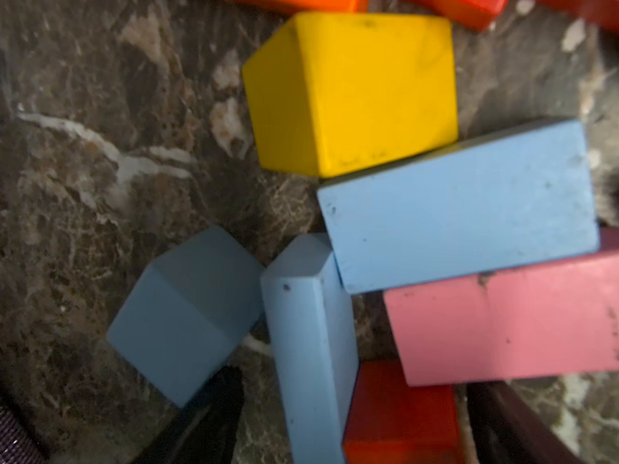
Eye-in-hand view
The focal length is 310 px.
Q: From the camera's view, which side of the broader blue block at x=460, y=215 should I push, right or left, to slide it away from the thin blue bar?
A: Left.
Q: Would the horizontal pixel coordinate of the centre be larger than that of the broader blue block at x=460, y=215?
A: No.
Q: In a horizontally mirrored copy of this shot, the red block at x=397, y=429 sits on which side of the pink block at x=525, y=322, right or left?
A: Right.
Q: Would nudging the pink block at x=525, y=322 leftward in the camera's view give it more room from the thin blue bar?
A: No.
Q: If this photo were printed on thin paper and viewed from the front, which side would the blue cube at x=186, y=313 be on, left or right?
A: Left.
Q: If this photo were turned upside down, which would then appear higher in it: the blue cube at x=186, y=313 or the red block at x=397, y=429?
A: The red block.
